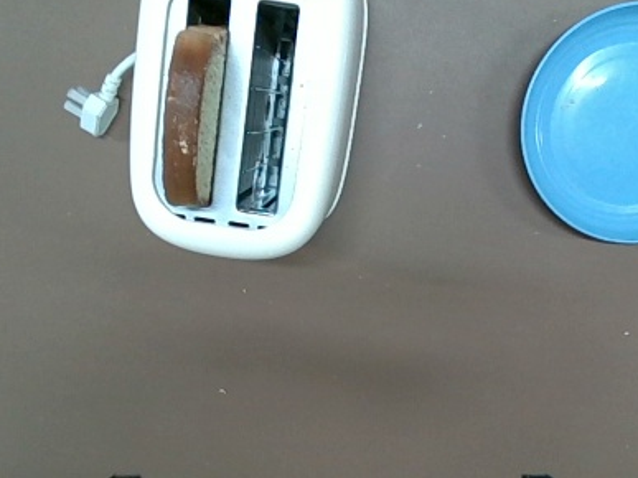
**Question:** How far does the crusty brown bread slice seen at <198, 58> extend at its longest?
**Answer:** around 10 centimetres

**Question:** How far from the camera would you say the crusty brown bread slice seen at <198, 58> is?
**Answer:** Depth: 34 centimetres.

